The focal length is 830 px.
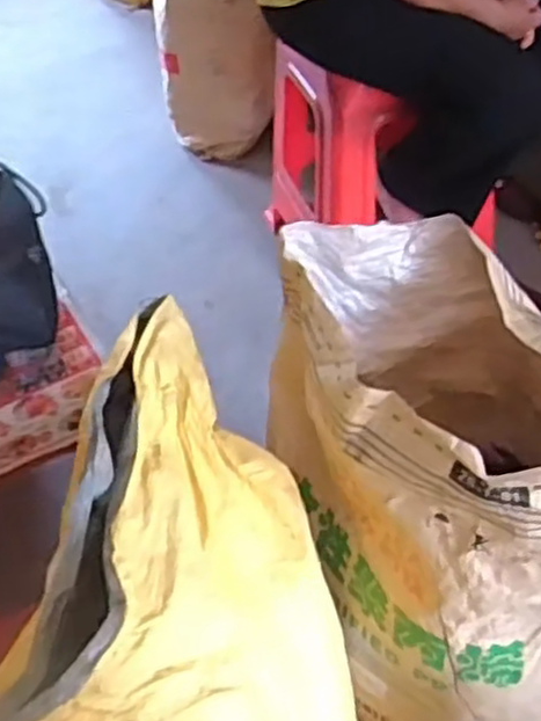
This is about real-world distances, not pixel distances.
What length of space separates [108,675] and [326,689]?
282 millimetres

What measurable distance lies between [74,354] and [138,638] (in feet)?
1.365

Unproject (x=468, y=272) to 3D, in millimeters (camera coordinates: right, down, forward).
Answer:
(217, -96, 881)

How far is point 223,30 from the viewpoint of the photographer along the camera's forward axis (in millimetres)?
1937

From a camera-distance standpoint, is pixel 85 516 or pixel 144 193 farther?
pixel 144 193

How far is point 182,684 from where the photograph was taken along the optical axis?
67.7 cm

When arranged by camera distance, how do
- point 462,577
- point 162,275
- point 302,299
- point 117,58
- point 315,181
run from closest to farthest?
point 462,577, point 302,299, point 315,181, point 162,275, point 117,58

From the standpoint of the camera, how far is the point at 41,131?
2491 mm

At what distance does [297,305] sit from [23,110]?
6.702 feet

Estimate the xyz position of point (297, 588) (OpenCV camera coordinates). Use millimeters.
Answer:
(29, 224, 825)

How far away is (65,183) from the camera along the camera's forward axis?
88.55 inches

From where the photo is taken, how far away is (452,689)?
2.718 ft

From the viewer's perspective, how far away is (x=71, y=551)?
2.273 ft

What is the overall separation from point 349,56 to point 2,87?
1.634 metres

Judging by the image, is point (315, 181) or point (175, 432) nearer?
point (175, 432)

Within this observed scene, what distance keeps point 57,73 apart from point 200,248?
963 mm

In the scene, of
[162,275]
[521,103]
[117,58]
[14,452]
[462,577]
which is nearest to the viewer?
[462,577]

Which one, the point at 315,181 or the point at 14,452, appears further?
the point at 315,181

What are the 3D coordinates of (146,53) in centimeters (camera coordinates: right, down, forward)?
(-38.2, -97.2, 268.2)

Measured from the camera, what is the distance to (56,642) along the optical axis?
0.667 m

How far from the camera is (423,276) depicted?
2.920ft

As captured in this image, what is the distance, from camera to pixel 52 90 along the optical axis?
263.5 cm

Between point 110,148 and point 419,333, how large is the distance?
161.5 cm
